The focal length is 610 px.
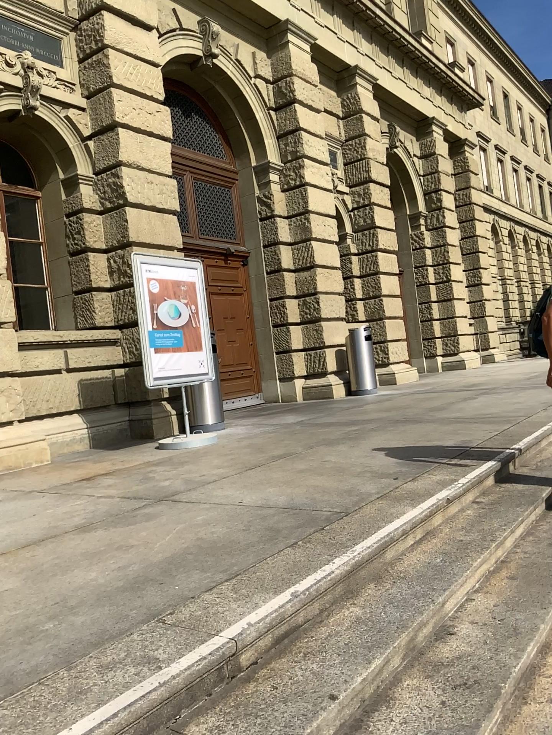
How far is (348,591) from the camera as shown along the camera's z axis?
2.47 m

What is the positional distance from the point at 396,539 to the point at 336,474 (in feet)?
3.49

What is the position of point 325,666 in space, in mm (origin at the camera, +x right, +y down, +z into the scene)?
(155, 951, 1903)

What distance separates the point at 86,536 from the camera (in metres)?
3.20

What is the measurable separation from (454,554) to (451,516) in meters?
0.56

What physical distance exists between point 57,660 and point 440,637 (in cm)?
135

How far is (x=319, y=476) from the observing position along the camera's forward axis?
12.9 ft

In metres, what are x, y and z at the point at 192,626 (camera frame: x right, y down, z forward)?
(-0.26, 0.86, 1.97)

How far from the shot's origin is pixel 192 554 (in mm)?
2686

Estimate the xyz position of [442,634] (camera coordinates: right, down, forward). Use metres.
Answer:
(0.63, 1.04, 2.31)

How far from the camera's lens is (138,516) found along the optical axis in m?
3.45

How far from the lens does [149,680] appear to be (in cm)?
163

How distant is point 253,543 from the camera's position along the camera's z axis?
277cm

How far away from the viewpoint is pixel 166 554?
8.95 feet

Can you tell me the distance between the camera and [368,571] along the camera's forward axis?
2.66 metres
